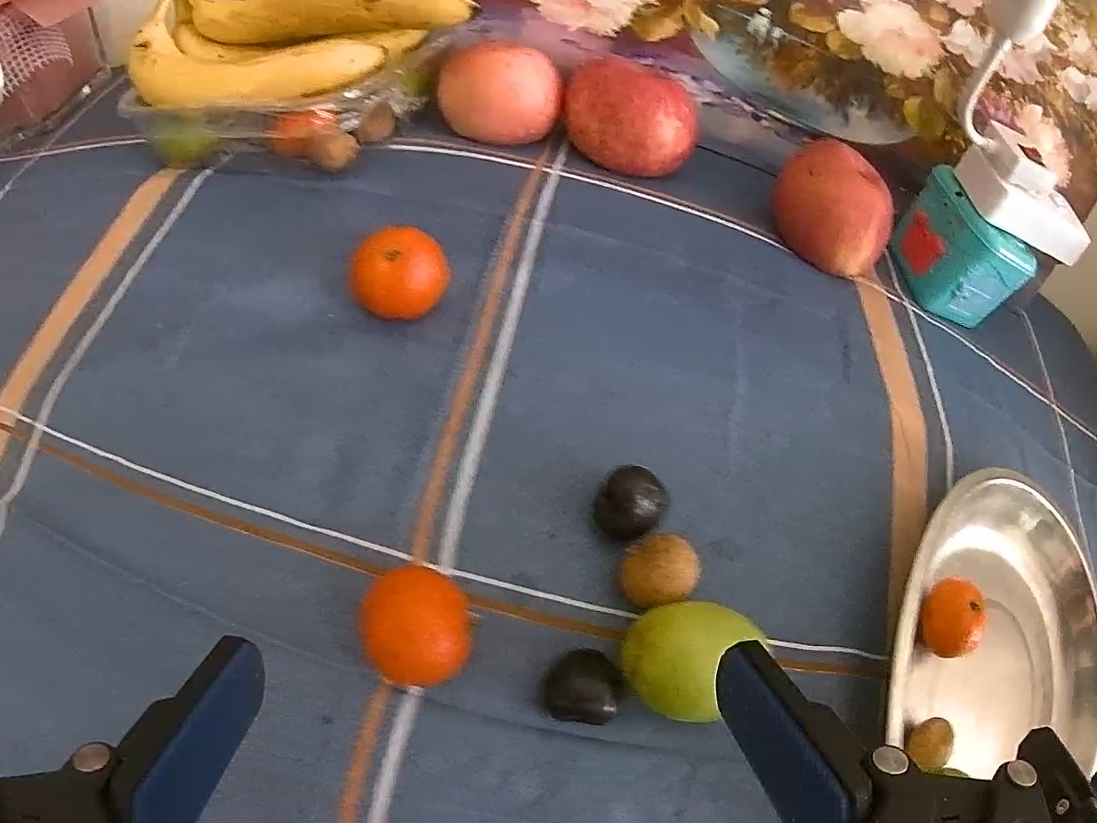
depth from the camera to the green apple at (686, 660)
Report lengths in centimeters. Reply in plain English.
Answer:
That's 14.4 cm.
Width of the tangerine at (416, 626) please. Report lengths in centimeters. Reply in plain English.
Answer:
I'd estimate 3.3 cm.
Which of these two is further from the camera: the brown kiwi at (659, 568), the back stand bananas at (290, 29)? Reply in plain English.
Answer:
The back stand bananas lies farther out.
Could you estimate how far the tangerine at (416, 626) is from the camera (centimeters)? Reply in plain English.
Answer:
Roughly 14.5 cm.
